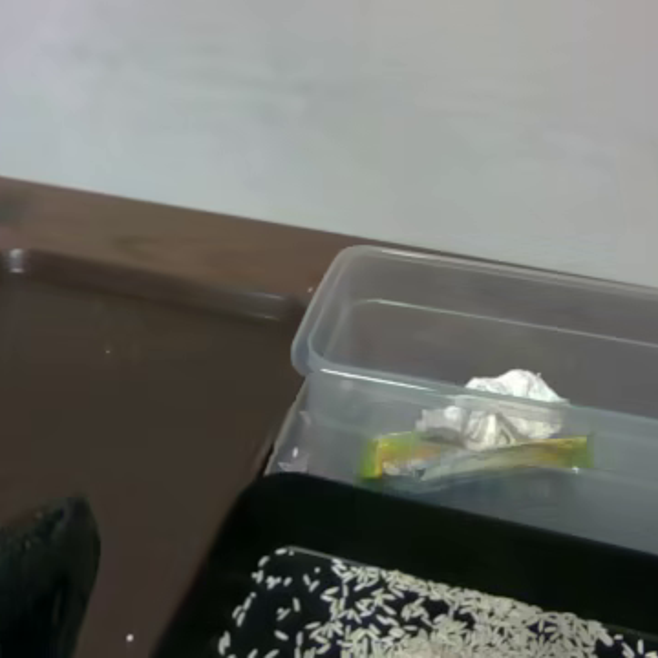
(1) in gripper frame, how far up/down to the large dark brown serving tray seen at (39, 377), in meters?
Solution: down 0.111m
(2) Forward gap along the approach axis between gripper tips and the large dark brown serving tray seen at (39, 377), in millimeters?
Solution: 250mm
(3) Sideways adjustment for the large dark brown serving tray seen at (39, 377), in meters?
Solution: left 0.214m
